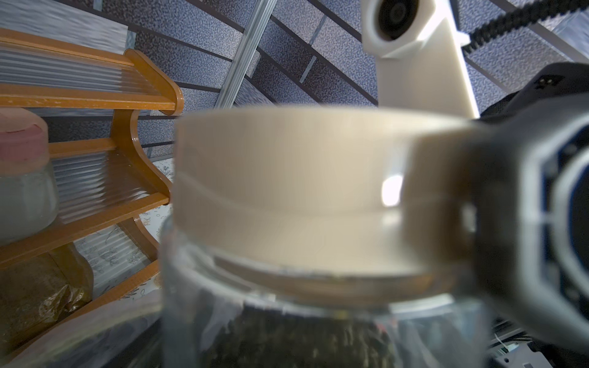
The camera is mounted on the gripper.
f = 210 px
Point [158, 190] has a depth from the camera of 334 millimeters.
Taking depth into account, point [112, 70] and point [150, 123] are 305 millimeters apart.
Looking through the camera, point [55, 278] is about 280 millimeters away.
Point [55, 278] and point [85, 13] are 373 millimeters apart.
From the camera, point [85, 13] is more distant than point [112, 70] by 69 millimeters.
